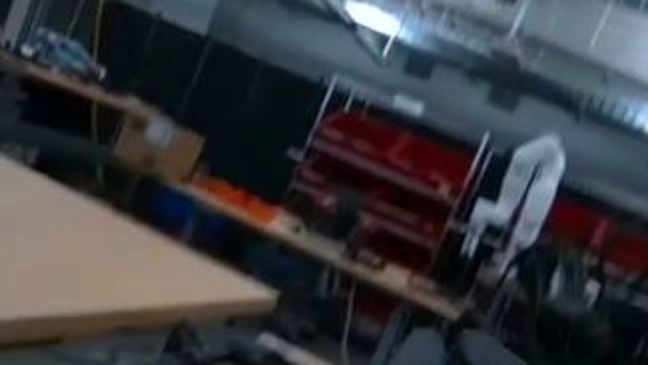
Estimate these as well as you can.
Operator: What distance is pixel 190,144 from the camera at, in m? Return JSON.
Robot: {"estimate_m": 3.29}
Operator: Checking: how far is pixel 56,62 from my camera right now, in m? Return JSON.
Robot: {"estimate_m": 3.86}
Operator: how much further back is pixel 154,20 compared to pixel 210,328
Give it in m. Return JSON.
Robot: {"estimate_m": 4.10}
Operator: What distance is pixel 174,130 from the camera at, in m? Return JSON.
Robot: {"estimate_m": 3.25}
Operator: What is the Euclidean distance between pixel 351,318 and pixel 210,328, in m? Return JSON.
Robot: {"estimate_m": 2.95}
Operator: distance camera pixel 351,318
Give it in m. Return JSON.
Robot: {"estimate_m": 3.74}
